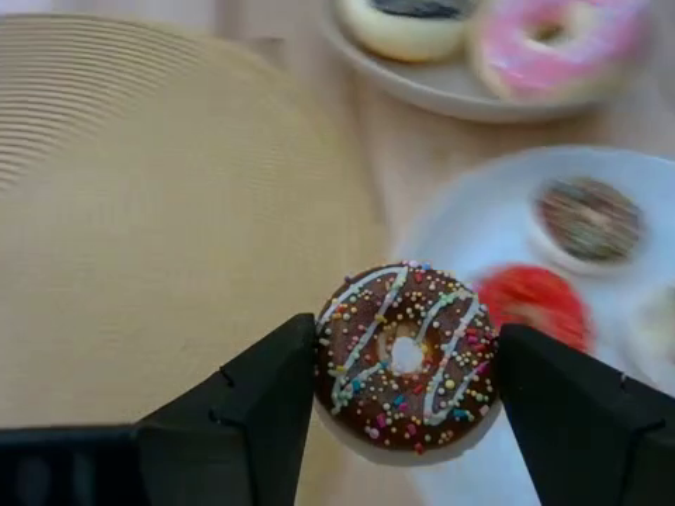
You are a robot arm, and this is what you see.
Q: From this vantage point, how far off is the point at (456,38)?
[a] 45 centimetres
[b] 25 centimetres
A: b
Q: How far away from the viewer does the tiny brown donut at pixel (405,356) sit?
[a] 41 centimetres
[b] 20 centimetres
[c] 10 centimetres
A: c
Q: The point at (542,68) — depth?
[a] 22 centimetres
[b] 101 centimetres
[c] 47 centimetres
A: a
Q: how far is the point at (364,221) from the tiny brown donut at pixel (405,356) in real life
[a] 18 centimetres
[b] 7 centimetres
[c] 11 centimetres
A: c
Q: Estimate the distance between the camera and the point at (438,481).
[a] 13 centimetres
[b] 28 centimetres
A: a
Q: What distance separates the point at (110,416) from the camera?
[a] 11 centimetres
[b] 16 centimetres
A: b
